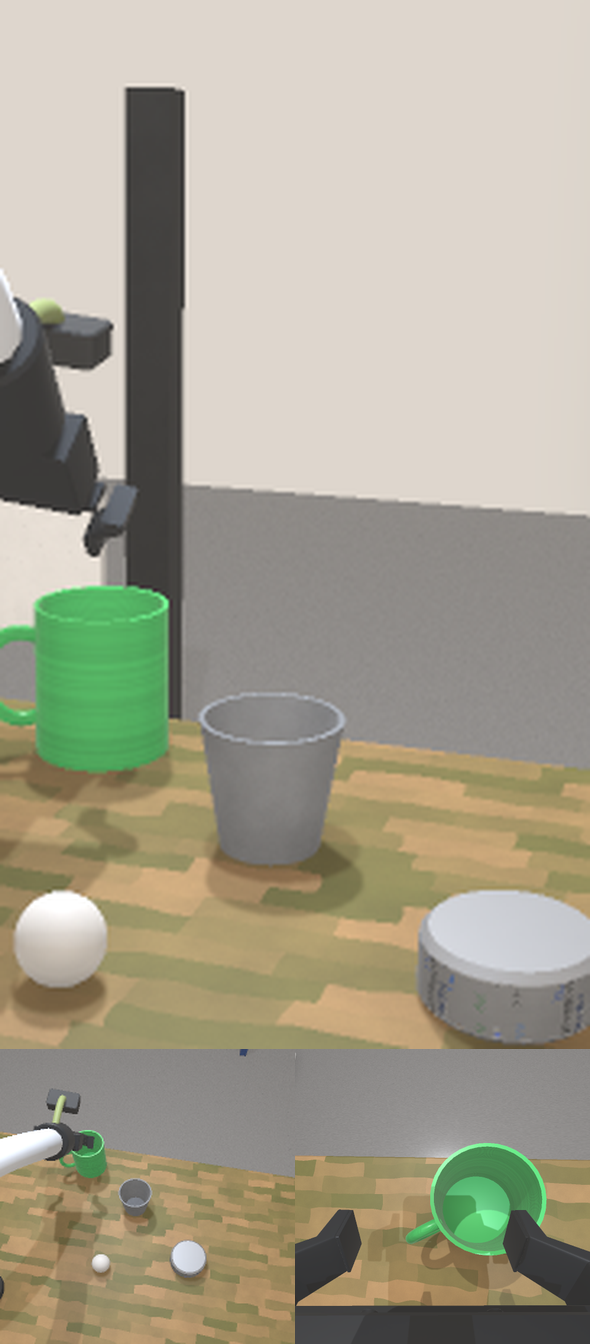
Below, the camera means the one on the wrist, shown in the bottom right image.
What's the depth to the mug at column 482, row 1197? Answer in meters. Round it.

Approximately 0.25 meters

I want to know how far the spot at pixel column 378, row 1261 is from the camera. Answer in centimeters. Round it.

Approximately 25 centimeters

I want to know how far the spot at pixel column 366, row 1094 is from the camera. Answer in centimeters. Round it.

Approximately 114 centimeters

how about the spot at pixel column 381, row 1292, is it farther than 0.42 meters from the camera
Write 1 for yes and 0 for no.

0

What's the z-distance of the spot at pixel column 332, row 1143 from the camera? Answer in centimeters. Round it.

Approximately 111 centimeters

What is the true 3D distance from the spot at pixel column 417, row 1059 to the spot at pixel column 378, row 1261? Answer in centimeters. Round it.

Approximately 124 centimeters

